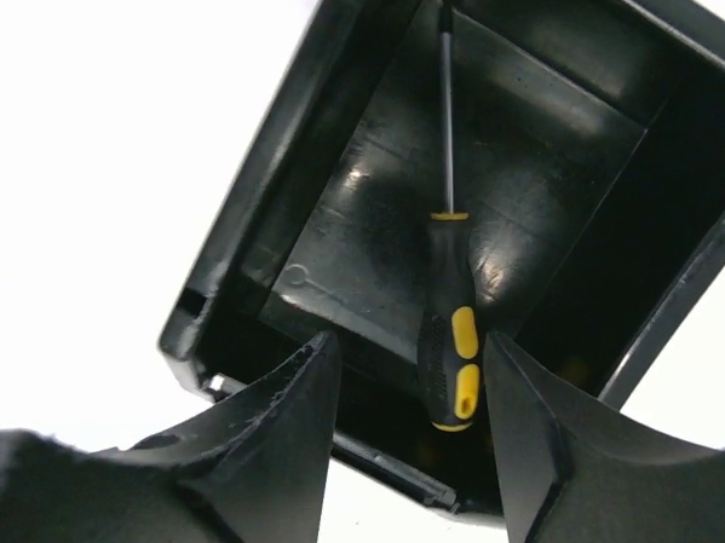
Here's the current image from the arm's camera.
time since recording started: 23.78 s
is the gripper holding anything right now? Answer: it doesn't seem to be gripping anything, as its fingers are open around the end of the tool.
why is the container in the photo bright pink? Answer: it isn't pink, it's black.
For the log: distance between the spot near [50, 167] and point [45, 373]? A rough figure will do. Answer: roughly 4 inches
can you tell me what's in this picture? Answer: a black and yellow screwdriver lies in a black plastic bin on a white surface, with two dark gripper fingers reaching in from the bottom.
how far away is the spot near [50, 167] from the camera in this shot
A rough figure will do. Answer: Close to 9 inches.
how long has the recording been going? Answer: 23.78 seconds
